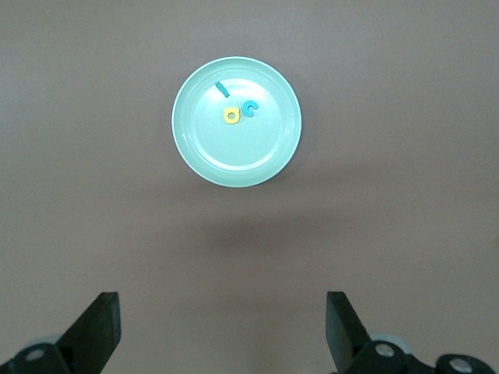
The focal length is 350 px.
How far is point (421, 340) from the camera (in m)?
0.606
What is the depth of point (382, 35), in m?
0.523
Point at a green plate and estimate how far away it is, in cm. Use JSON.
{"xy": [236, 119], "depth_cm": 54.6}
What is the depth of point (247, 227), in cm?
58.5
